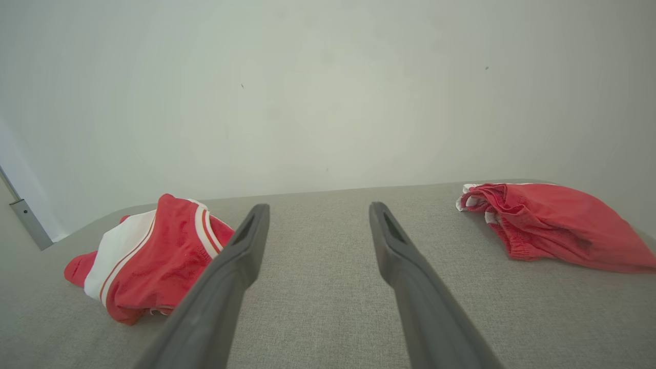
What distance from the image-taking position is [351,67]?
1.860ft

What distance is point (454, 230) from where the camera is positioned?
33.3 cm

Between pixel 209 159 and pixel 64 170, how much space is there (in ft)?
2.04

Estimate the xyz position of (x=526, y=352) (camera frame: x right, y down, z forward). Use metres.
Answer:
(0.155, 0.118, 0.188)

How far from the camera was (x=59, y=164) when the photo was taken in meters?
0.86

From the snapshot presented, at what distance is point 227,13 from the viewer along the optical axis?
56.9 centimetres

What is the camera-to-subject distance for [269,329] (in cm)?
24.1

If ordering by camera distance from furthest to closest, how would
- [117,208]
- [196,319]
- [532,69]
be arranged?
[117,208]
[532,69]
[196,319]

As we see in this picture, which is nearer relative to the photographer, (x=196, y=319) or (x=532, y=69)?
(x=196, y=319)

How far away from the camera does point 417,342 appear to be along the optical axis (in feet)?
0.21

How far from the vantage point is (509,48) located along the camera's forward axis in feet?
1.63

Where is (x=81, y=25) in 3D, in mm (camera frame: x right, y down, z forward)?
(-680, -487, 640)

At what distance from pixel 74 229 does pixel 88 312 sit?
3.339ft

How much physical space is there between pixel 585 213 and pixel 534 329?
158 mm

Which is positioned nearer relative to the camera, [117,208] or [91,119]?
[91,119]

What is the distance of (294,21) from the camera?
550 millimetres

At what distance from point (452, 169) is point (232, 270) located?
64.5 centimetres

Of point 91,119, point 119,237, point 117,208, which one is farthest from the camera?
point 117,208

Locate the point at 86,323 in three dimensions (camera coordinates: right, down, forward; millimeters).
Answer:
(-289, 145, 283)

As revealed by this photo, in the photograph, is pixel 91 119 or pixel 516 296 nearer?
pixel 516 296

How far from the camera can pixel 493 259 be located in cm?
27.5

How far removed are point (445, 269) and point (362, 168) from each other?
0.42 meters

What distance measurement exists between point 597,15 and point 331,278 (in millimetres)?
706
